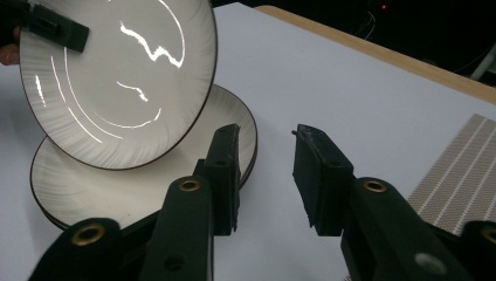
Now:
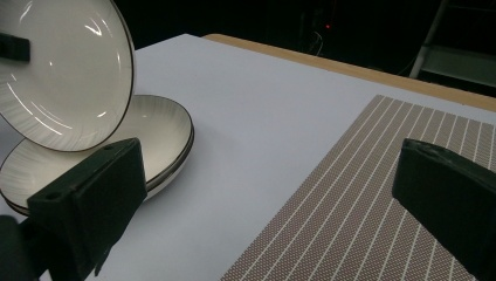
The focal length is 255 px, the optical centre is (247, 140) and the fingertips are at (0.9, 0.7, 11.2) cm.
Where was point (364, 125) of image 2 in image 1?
[462, 155]
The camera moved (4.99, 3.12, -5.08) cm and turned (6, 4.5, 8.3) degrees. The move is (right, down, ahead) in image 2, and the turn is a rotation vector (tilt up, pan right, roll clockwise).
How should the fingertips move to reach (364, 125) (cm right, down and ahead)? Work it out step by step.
Same point in image 1: (462, 155)
Lens distortion: small
Corrected for the turn = (462, 155) rotated by (-6, -4.5, -8.3) degrees = (433, 152)
Shift in x = 433 − 364 = 69 px
Pixels from centre = 433 − 247 = 186 px
Depth = (focal length × move right − pixels from centre × move ahead) ÷ shift = (255 × 4.99 − 186 × (-5.08)) ÷ 69 = (1272.45 − (-944.88)) ÷ 69 = 2217.33 ÷ 69 = 32.1 cm
Right of the camera = (x − centre x) × depth ÷ focal length = (364 − 247) × 32.1 ÷ 255 = 14.7 cm
Down from the camera = (y − centre y) × depth ÷ focal length = (125 − 140) × 32.1 ÷ 255 = -1.9 cm
From the fingertips = (right, down, depth) − fingertips = (14.7, -1.9, 32.1) − (0.9, 0.7, 11.2) = (13.8, -2.6, 20.9) cm
Between the fingers? no
